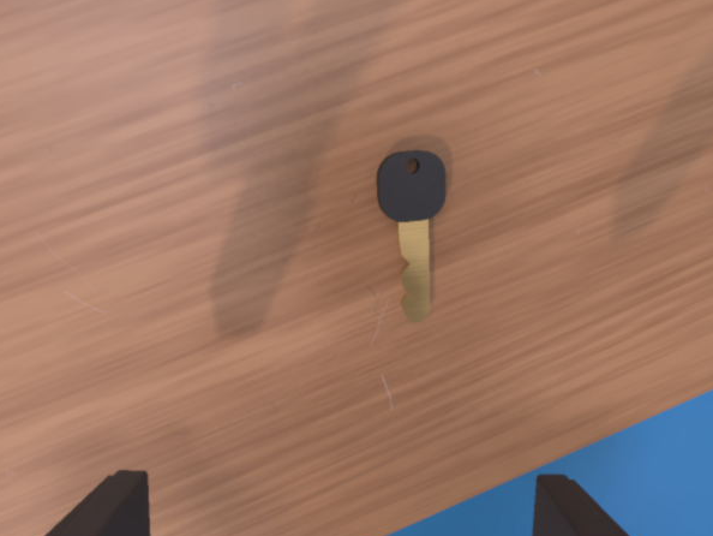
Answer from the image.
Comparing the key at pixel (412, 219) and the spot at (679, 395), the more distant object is the spot at (679, 395).
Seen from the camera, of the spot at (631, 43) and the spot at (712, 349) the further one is the spot at (712, 349).
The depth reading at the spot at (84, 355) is 12.4 centimeters.
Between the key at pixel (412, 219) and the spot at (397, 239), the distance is 0.7 centimeters.
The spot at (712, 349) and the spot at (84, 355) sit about 19.7 centimeters from each other.
